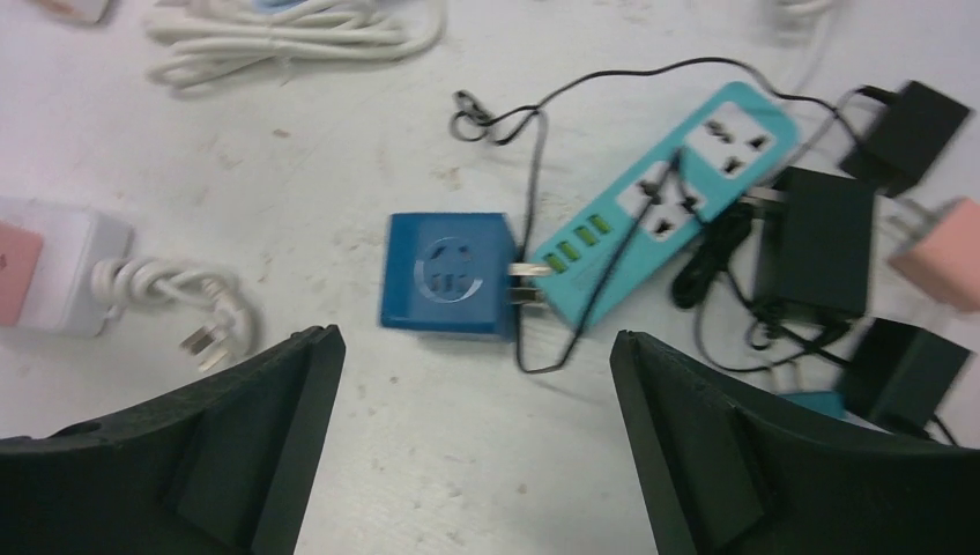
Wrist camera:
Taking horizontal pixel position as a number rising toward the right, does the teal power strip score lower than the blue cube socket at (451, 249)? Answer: no
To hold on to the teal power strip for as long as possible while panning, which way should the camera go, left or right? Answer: right
